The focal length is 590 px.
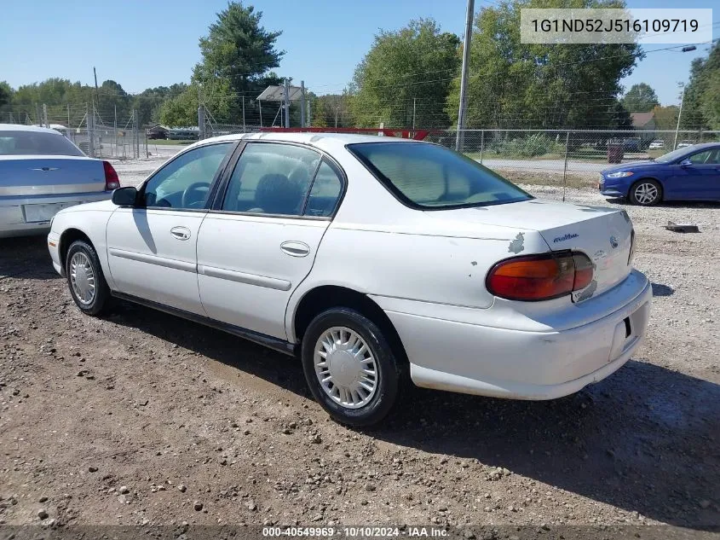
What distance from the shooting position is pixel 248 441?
10.3 ft

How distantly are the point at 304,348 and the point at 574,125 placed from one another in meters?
40.0

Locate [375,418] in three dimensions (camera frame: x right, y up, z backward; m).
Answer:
(0.08, -0.80, -3.16)

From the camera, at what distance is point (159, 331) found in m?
4.80

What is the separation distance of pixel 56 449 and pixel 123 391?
71 centimetres

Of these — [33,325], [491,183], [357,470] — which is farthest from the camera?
[33,325]

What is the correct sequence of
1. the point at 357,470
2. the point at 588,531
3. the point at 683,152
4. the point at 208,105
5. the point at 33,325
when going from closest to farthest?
1. the point at 588,531
2. the point at 357,470
3. the point at 33,325
4. the point at 683,152
5. the point at 208,105

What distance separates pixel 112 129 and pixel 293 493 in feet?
91.8

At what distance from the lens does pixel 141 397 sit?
12.0 feet

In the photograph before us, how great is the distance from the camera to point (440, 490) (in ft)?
8.98

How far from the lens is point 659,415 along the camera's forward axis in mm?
3447

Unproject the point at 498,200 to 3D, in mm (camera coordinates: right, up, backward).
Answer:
(830, 412, -3510)

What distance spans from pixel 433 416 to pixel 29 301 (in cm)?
406

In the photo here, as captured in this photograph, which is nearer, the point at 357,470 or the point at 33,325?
the point at 357,470

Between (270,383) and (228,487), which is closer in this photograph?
(228,487)

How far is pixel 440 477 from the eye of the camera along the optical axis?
2846 mm

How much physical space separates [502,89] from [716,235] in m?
35.1

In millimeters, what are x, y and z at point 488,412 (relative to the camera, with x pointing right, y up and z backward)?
(762, -842, -3479)

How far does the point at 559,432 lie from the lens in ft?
10.6

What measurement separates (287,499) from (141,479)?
717mm

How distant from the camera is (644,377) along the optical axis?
12.9 feet

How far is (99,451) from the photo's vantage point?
9.89ft

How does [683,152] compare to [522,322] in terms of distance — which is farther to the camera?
[683,152]
